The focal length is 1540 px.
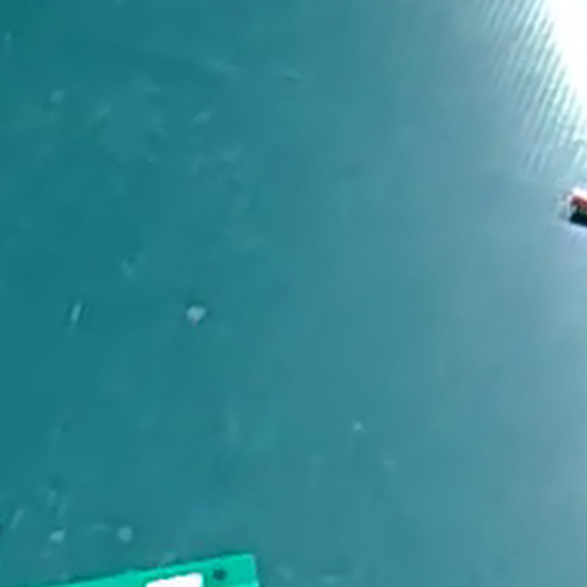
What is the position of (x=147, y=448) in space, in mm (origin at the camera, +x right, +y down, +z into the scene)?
(-22, 23, 235)

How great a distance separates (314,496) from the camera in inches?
8.98

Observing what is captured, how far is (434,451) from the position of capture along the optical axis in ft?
0.763

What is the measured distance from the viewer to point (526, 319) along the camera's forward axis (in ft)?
0.803

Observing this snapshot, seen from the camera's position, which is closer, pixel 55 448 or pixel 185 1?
pixel 55 448

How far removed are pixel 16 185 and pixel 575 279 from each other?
9.8 centimetres

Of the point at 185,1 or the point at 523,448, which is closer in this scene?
the point at 523,448

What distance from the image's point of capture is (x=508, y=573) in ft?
0.722

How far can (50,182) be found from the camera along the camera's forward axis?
0.888 feet

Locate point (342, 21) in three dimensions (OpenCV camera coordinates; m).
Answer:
(0.009, -0.052, 0.291)

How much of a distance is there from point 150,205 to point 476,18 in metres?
0.073

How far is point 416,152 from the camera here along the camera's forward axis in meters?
0.267

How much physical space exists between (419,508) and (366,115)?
7.9 cm

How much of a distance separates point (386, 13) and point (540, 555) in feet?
0.377

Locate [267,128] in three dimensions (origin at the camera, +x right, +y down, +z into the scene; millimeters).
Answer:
(-5, -30, 274)

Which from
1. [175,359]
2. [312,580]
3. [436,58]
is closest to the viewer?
[312,580]

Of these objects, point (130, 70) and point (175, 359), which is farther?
point (130, 70)

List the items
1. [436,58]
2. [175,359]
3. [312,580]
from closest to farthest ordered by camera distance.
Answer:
1. [312,580]
2. [175,359]
3. [436,58]

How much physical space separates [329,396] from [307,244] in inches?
1.17

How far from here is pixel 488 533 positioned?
8.84 inches

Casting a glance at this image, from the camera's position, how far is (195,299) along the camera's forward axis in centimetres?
25.0

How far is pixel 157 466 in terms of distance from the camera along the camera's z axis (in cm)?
23.4

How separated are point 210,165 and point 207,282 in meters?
0.027
